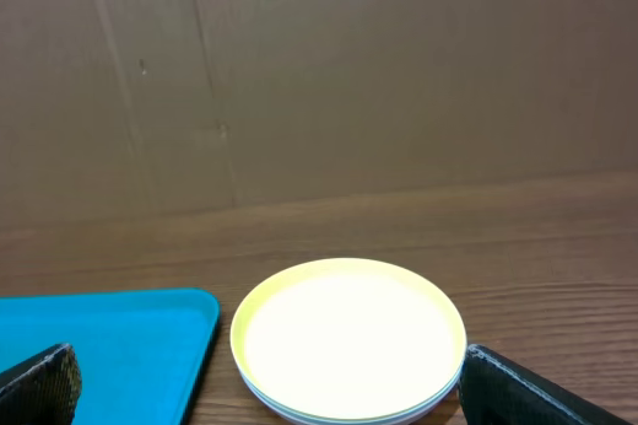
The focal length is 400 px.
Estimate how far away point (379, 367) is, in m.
0.30
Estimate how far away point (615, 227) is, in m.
0.42
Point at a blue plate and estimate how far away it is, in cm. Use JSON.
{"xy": [139, 333], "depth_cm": 39.6}
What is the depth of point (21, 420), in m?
0.07
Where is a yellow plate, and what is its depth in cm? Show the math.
Location: (349, 342)
Endpoints: (231, 339), (465, 339)
Span in pixels = 465 − 231 = 234 px
Real span ≈ 17.9 cm
Distance from the camera = focal length × real span ÷ span in pixels = 400 × 17.9 ÷ 234 = 30.6 cm
